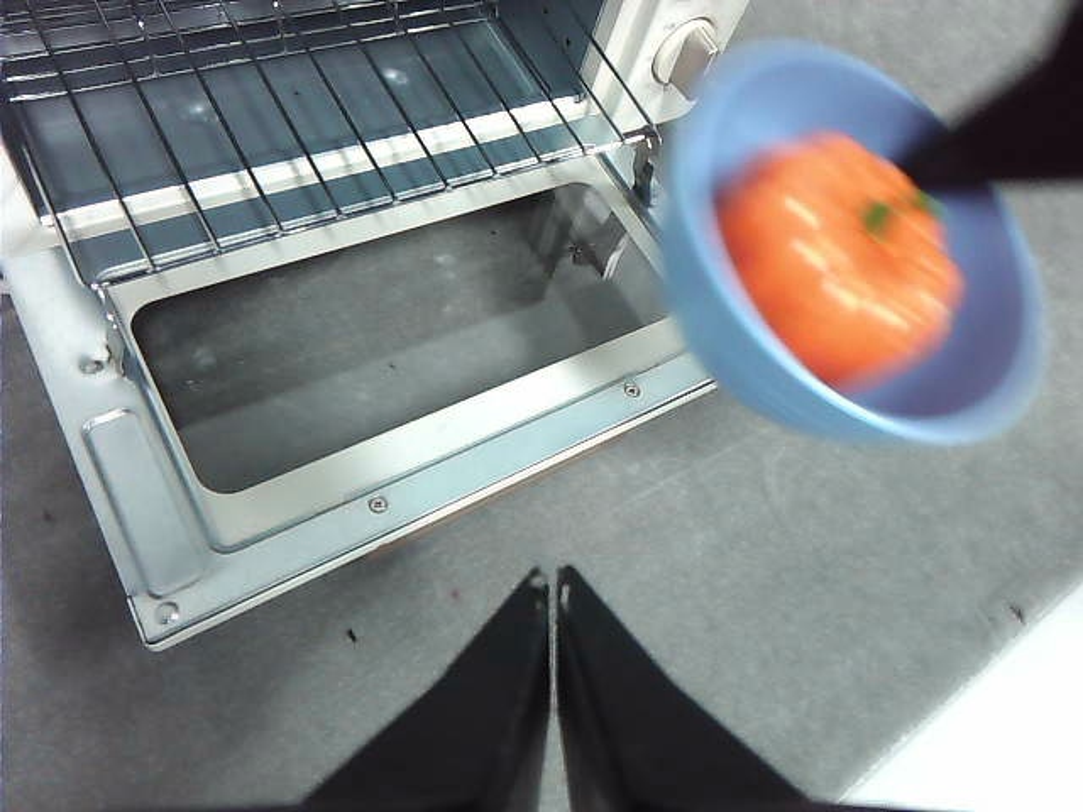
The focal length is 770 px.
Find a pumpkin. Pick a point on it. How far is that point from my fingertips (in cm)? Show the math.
Where the fingertips would meet: pixel (560, 591), depth ≈ 12.3 cm
Pumpkin: pixel (838, 254), depth ≈ 23.9 cm
Forward = object depth - fingertip depth = 23.9 - 12.3 = 11.6 cm
Right of the fingertips ≈ 8.7 cm
Down from the fingertips ≈ -7.7 cm
Distance = sqrt(forward^2 + right^2 + down^2) = sqrt(11.6^2 + 8.7^2 + (-7.7)^2) = 16.4 cm
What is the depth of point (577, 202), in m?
0.436
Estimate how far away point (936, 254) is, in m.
0.251
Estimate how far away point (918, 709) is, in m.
0.350
